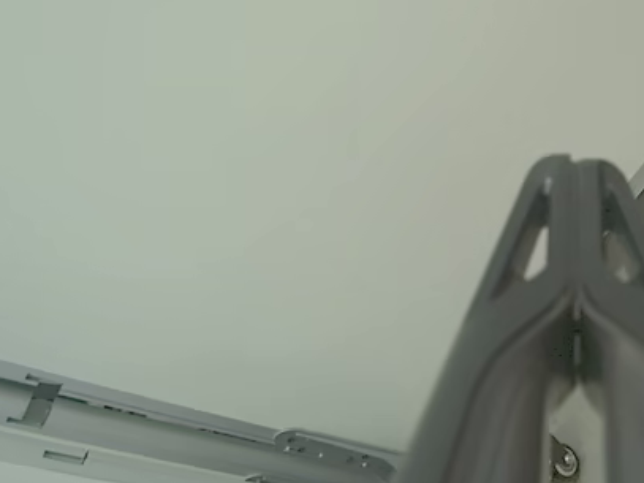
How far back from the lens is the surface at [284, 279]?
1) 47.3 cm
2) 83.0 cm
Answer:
2
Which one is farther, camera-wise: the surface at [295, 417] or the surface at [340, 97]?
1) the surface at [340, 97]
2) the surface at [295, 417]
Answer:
2
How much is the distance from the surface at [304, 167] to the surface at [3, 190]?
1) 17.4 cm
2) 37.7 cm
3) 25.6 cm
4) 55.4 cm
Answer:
3
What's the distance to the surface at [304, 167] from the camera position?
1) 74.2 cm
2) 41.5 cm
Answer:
1
